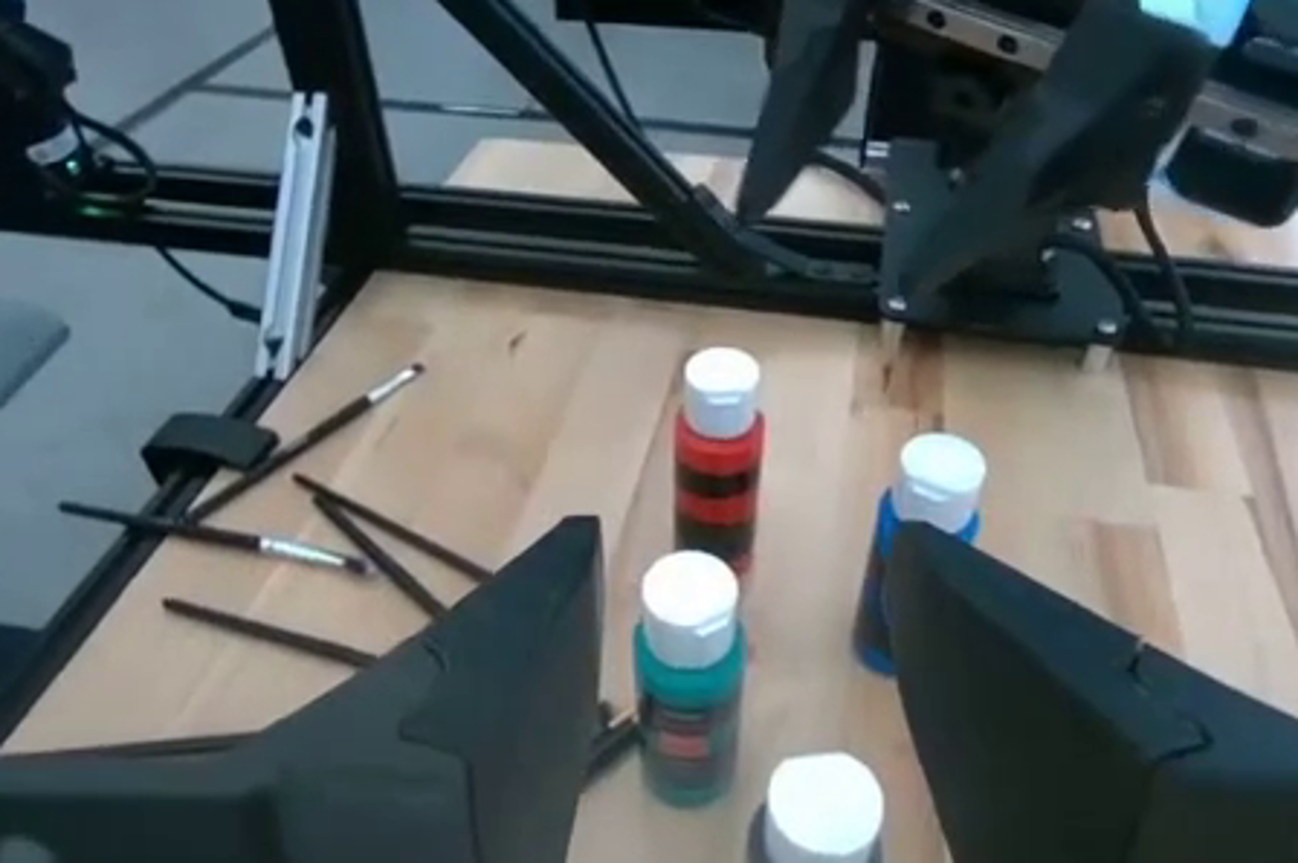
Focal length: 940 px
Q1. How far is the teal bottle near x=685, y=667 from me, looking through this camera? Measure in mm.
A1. It's roughly 271 mm from the lens.

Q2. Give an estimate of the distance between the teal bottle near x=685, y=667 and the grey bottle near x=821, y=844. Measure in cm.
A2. It comes to 7.2 cm.

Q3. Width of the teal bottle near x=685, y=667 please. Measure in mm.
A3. I'd put it at 31 mm.

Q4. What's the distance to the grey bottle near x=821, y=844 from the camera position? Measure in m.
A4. The grey bottle near x=821, y=844 sits about 0.211 m away.

